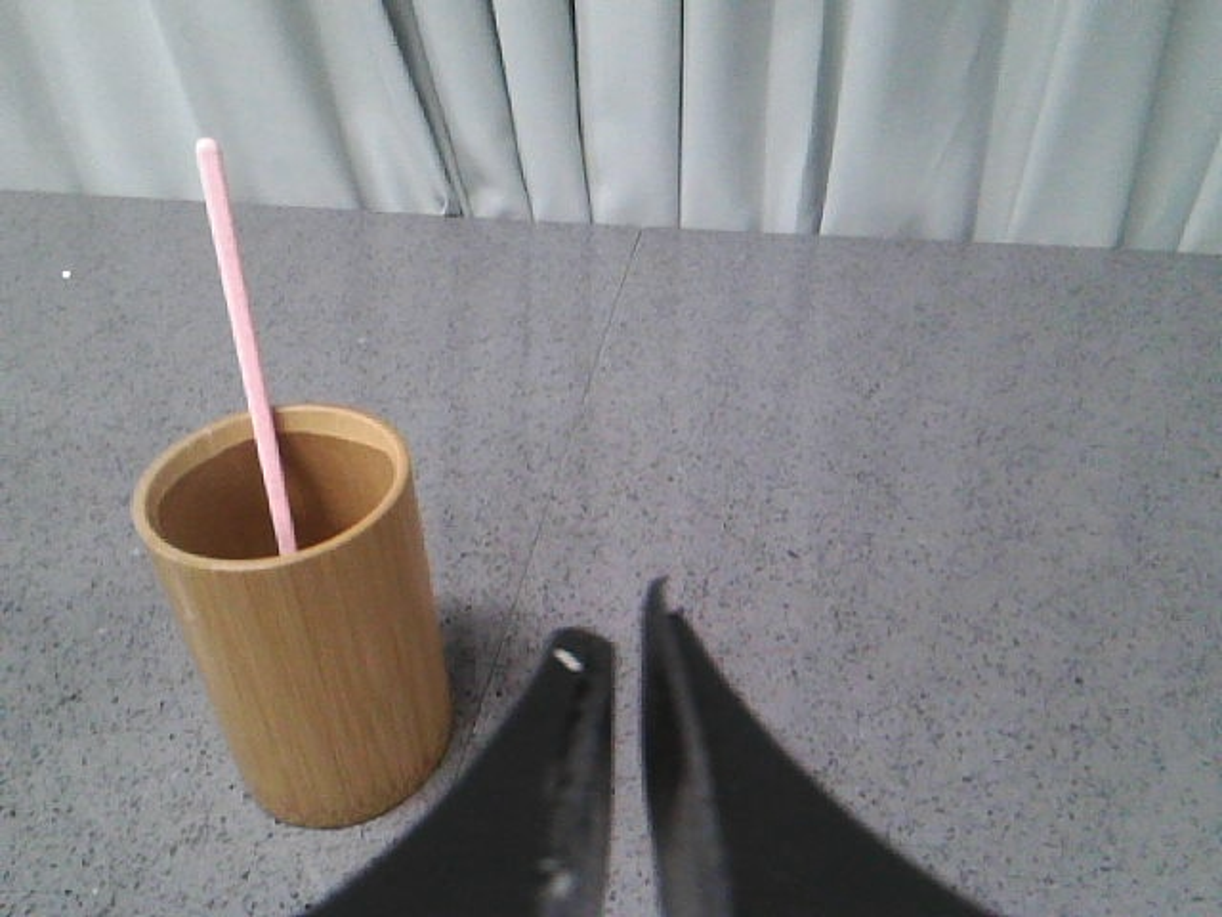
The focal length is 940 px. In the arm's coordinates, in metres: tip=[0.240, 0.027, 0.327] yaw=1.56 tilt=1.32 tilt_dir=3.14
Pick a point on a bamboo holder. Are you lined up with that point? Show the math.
Bamboo holder: pixel (296, 612)
Spot straight below the gripper: (628, 694)
Error right in the picture ≈ -0.099 m
Error up in the picture ≈ 0.118 m
Picture right, in the arm's axes = (cos(yaw), sin(yaw)) = (cos(1.56), sin(1.56)) = (0.011, 1.000)
Picture up, in the arm's axes = (-sin(yaw), cos(yaw)) = (-1.000, 0.011)
Move = error right · picture right + error up · picture up = -0.099 · (0.011, 1.000) + 0.118 · (-1.000, 0.011) = (-0.119, -0.098) m
Target = tip + move = (0.240, 0.027) + (-0.119, -0.098) = (0.121, -0.071) m
Length of the move = √((-0.119)² + (-0.098)²) = 0.154 m
Lined up (within 0.02 m)? 0.154 ≥ 0.02, so no
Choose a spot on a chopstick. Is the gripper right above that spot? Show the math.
Chopstick: pixel (245, 344)
Spot straight below the gripper: (628, 694)
Error right in the picture ≈ -0.124 m
Error up in the picture ≈ 0.193 m
Picture right, in the arm's axes = (cos(yaw), sin(yaw)) = (cos(1.56), sin(1.56)) = (0.011, 1.000)
Picture up, in the arm's axes = (-sin(yaw), cos(yaw)) = (-1.000, 0.011)
Move = error right · picture right + error up · picture up = -0.124 · (0.011, 1.000) + 0.193 · (-1.000, 0.011) = (-0.194, -0.122) m
Target = tip + move = (0.240, 0.027) + (-0.194, -0.122) = (0.046, -0.095) m
Length of the move = √((-0.194)² + (-0.122)²) = 0.229 m
Lined up (within 0.02 m)? 0.229 ≥ 0.02, so no
